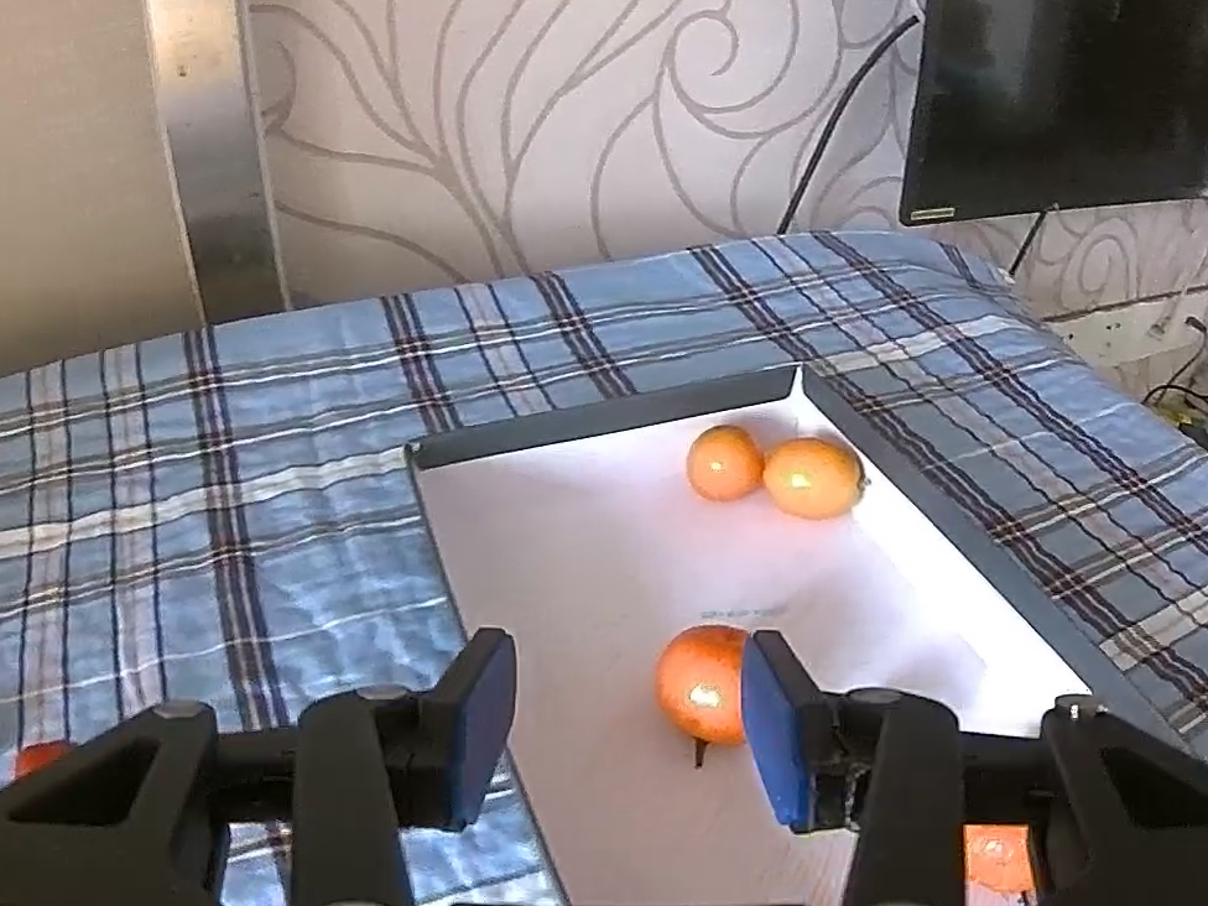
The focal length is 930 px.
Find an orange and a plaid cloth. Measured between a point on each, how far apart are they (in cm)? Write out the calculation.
Orange: at (807, 472), depth: about 35.6 cm
Plaid cloth: at (51, 550), depth: about 34.2 cm
Offset across the image: about 32.1 cm
Depth offset = 35.6 - 34.2 = 1.4 cm
Total distance = sqrt(offset across the image^2 + depth offset^2) = sqrt(32.1^2 + 1.4^2) = 32.1 cm
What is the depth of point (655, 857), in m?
0.24
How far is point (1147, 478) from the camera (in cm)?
39.7
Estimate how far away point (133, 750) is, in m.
0.08
